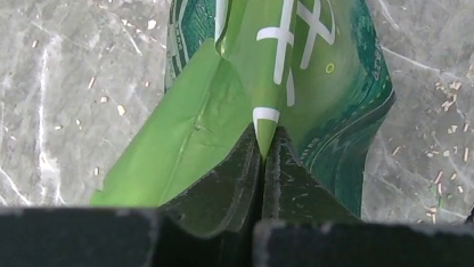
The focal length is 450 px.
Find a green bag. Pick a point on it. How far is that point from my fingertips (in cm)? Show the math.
Where the fingertips would meet: at (270, 134), depth ≈ 14.9 cm
Green bag: at (272, 43), depth ≈ 12.3 cm
Forward = object depth - fingertip depth = 12.3 - 14.9 = -2.6 cm
Right of the fingertips ≈ 0.2 cm
Down from the fingertips ≈ -2.8 cm
Distance = √(forward² + right² + down²) = √((-2.6)² + 0.2² + (-2.8)²) = 3.8 cm
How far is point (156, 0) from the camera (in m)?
0.321
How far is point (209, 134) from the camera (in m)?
0.163
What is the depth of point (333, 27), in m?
0.151
